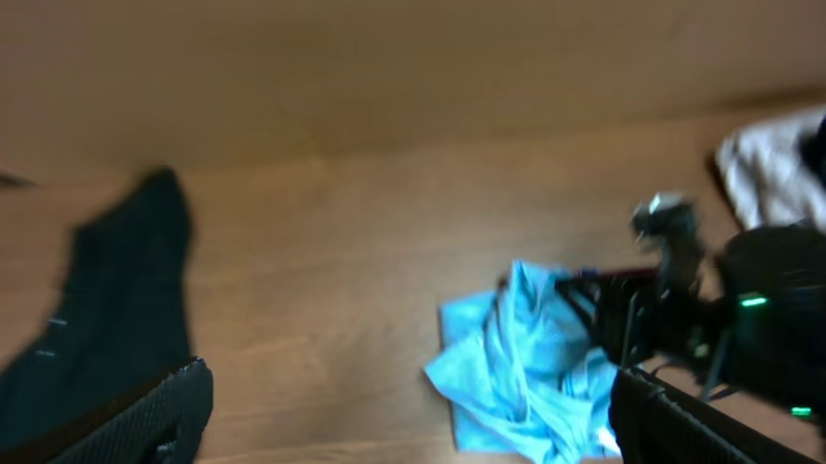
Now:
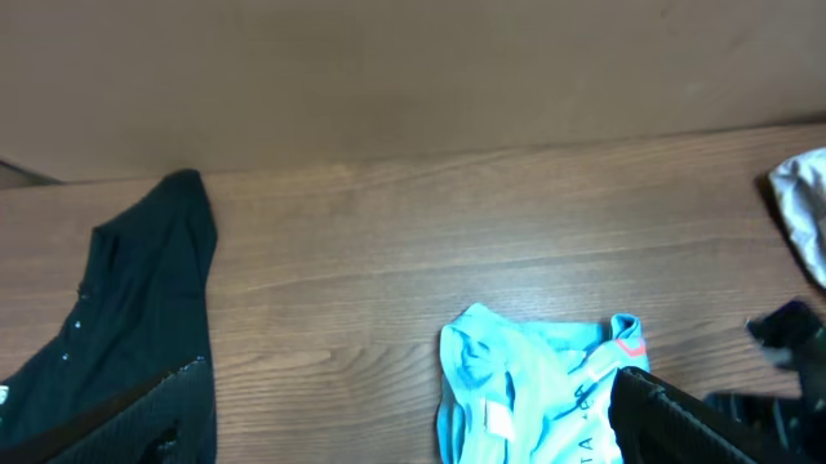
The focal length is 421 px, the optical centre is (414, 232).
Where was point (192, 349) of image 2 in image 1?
[172, 340]
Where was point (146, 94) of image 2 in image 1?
[120, 91]
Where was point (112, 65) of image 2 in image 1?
[86, 62]
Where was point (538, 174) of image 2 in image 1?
[504, 161]
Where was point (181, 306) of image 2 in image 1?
[161, 299]
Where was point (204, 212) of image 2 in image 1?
[181, 207]
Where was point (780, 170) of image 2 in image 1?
[724, 146]
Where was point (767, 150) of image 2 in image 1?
[714, 132]
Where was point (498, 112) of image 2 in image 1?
[462, 102]
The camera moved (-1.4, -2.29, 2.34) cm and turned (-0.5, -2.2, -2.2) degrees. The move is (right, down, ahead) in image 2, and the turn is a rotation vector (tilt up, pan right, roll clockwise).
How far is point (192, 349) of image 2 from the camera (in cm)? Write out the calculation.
Match in image 1: (172, 340)
Lens distortion: small
Corrected for the turn = (172, 340) rotated by (0.5, 2.2, 2.2) degrees = (190, 325)
Shift in y = 325 − 349 = -24 px
Pixels from centre = 325 − 232 = 93 px
Depth = (focal length × move down − pixels from centre × move ahead) / shift = (421 × (-2.29) − 93 × 2.34) / (-24) = (-964.09 − 217.62) / (-24) = -1181.71 / (-24) = 49.2 cm
